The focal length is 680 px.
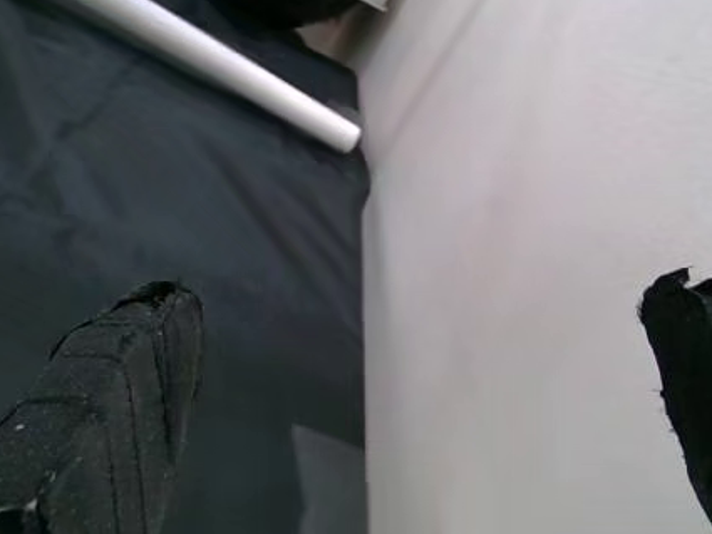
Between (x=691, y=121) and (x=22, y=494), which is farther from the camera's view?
(x=691, y=121)

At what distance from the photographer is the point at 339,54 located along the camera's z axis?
853 mm

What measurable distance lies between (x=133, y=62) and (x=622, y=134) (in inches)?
16.41

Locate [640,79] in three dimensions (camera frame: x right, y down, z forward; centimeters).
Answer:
(13.3, -8.8, 31.2)

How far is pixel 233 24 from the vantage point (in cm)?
76.1

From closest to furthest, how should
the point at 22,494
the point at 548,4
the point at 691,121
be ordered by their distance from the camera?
the point at 22,494 → the point at 691,121 → the point at 548,4

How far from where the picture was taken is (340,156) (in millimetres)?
655

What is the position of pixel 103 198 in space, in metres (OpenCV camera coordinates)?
(-0.142, -0.039, 0.383)

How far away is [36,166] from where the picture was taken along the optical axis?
374 mm

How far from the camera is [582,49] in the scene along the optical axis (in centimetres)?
36.6

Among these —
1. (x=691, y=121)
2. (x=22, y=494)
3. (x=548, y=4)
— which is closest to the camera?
(x=22, y=494)

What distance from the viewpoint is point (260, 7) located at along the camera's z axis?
83.4 cm

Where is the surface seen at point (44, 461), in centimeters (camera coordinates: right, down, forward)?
(-2.8, 1.7, 6.3)

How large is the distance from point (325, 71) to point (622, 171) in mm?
543

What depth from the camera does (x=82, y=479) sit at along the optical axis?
6.6 cm

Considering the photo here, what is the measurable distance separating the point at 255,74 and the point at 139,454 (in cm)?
56.2

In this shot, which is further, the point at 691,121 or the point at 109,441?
the point at 691,121

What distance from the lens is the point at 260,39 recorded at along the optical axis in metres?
0.767

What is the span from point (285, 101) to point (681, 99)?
0.396m

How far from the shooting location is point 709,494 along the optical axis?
0.280 feet

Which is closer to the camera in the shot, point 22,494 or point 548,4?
point 22,494
